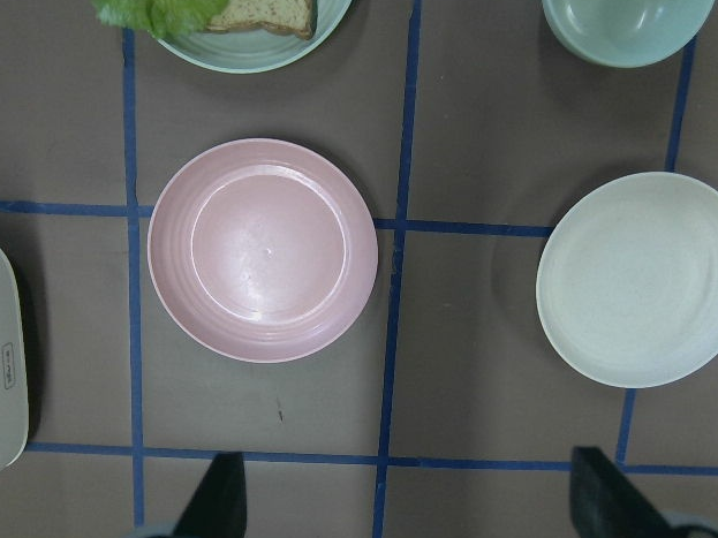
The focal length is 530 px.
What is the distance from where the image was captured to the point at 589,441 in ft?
1.768

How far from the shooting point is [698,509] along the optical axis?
1.830 ft

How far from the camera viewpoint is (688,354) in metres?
0.504

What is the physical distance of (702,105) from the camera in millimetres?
476

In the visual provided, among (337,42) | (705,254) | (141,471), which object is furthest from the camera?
(141,471)

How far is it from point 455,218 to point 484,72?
0.426 feet

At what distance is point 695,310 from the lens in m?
0.506

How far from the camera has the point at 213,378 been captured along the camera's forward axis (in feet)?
1.705

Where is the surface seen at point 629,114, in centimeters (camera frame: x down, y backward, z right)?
(-13.8, -47.7, 24.2)

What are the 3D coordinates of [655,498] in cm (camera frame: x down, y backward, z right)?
(24.0, -55.4, 31.0)

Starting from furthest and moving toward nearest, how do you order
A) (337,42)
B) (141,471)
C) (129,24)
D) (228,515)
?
(141,471), (337,42), (129,24), (228,515)

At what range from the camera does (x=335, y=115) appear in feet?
1.553

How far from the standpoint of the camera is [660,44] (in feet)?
1.409

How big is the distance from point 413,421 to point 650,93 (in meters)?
0.374

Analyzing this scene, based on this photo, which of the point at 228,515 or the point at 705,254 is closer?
the point at 228,515

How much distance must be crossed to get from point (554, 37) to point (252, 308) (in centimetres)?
36.2

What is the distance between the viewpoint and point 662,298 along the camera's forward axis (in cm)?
50.5

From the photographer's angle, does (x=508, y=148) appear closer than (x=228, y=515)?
No

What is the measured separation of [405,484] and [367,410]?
0.090 metres

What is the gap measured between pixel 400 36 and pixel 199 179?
21.4cm

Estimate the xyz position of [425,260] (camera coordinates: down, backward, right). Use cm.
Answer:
(-0.8, -50.0, 6.3)

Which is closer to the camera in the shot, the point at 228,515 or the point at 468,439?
the point at 228,515

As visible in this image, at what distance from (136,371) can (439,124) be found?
1.206 feet
